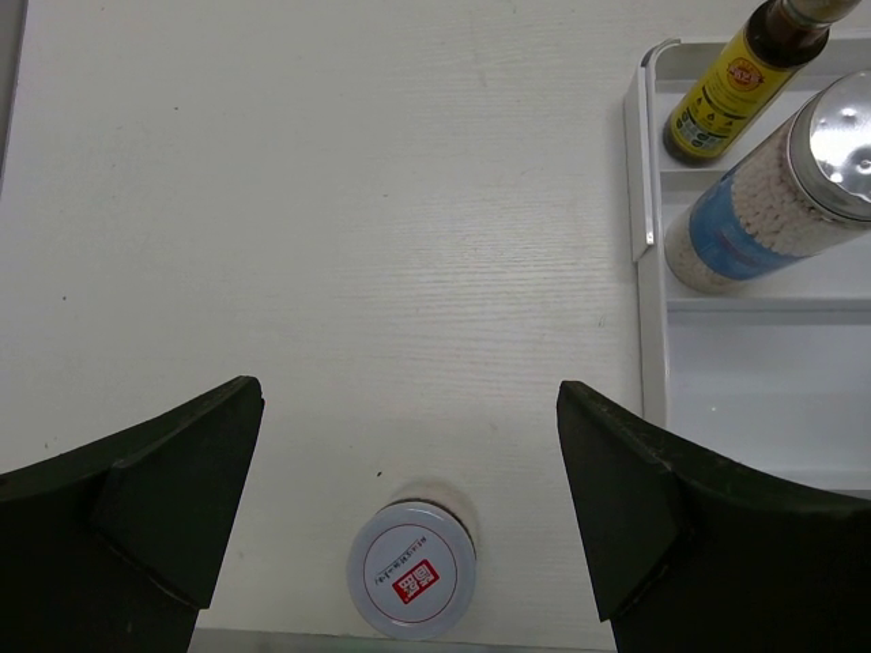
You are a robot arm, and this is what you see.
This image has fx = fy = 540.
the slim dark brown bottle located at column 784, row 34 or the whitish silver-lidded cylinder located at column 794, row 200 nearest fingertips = The whitish silver-lidded cylinder
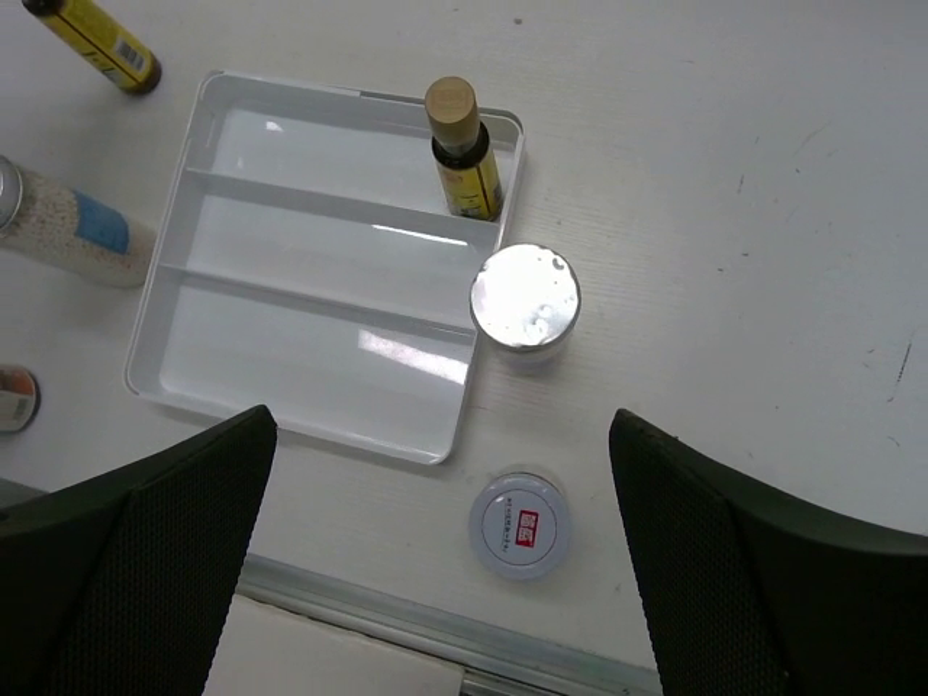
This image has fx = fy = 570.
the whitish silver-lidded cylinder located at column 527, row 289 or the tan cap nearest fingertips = The whitish silver-lidded cylinder
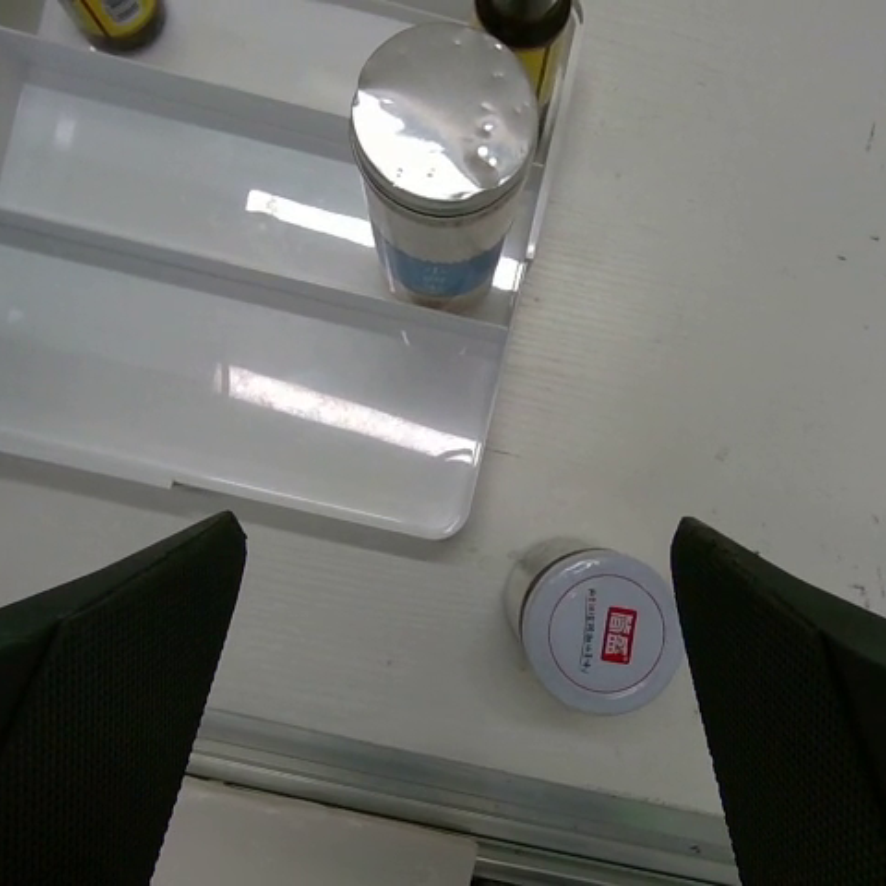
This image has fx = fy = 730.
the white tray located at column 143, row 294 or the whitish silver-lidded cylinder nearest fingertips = The whitish silver-lidded cylinder
